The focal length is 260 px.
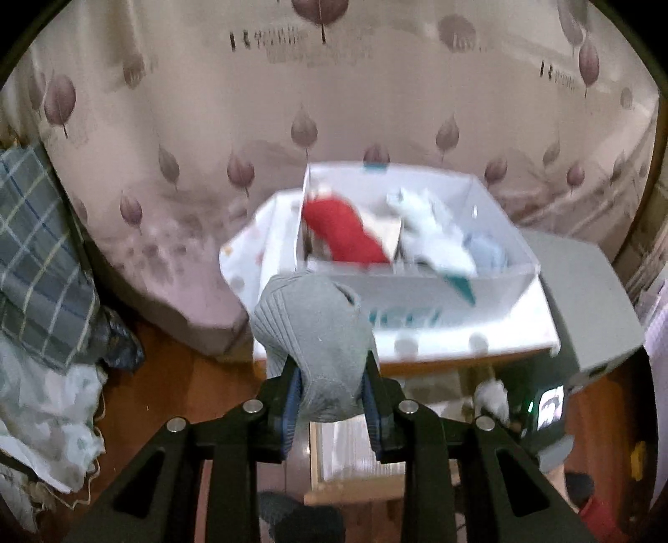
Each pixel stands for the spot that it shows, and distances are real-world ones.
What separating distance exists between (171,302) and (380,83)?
69.4 cm

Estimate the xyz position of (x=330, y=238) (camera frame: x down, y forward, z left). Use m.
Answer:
(-0.053, 0.278, 0.000)

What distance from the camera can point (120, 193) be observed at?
41.3 centimetres

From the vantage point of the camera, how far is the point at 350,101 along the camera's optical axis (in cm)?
38.4

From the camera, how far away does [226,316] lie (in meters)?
0.61

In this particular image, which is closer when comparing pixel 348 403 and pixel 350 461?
pixel 348 403

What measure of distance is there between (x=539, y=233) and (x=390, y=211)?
47.3cm

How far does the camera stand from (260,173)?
0.51 metres

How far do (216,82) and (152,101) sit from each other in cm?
13.4

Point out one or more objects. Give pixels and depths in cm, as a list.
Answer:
- grey garment [317,334]: 11.0 cm
- white box [417,292]: 26.1 cm
- drawer [355,455]: 40.6 cm

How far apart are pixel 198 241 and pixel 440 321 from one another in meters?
0.55

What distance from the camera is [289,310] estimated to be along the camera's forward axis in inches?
4.34

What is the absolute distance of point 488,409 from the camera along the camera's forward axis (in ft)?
1.11

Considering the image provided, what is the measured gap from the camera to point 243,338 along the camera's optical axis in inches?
25.00

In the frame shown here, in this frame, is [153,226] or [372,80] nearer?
[372,80]

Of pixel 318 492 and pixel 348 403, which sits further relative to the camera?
pixel 318 492

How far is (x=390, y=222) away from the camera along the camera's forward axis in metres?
0.40

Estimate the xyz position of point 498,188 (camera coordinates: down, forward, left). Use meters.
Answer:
(-0.252, 0.518, -0.430)
